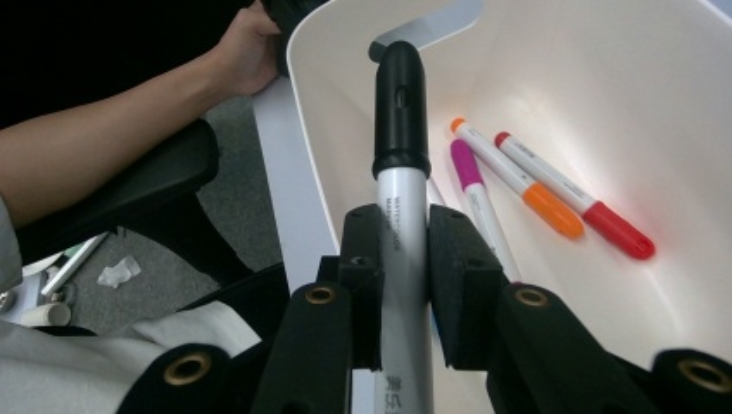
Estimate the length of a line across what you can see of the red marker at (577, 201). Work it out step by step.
Physical size ≈ 13.1 cm
Opposite edges: (496, 140), (650, 256)
Size in the image = √((650 − 496)² + (256 − 140)²) = 193 px
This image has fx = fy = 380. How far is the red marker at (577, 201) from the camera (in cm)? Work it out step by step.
Distance from the camera = focal length × physical size ÷ size in the image = 380 × 13.1 ÷ 193 = 25.8 cm
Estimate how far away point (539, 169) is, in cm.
28.0
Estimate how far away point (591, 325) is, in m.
0.245
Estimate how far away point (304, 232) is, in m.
0.337
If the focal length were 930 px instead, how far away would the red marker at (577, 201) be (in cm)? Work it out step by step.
Distance from the camera = focal length × physical size ÷ size in the image = 930 × 13.1 ÷ 193 = 63.1 cm
